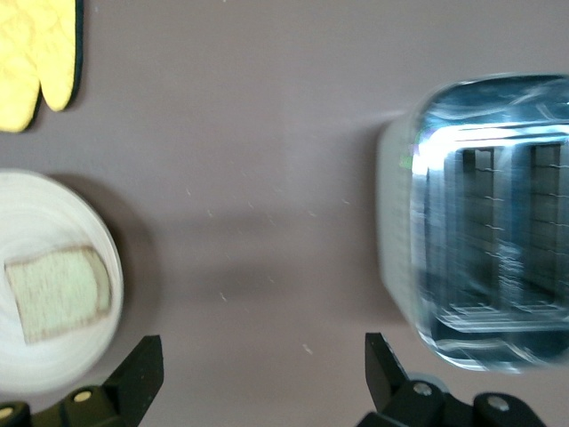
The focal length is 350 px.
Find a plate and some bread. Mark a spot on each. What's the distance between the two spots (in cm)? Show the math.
Plate: at (63, 373), depth ≈ 50.2 cm
Bread: at (58, 294), depth ≈ 48.6 cm
Difference in the image plane ≈ 12.0 cm
Depth difference = 50.2 - 48.6 = 1.6 cm
Distance = √(difference in the image plane² + depth difference²) = √(12.0² + 1.6²) = 12.1 cm
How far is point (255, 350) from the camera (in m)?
0.496
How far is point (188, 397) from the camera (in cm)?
51.2
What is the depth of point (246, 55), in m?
0.450
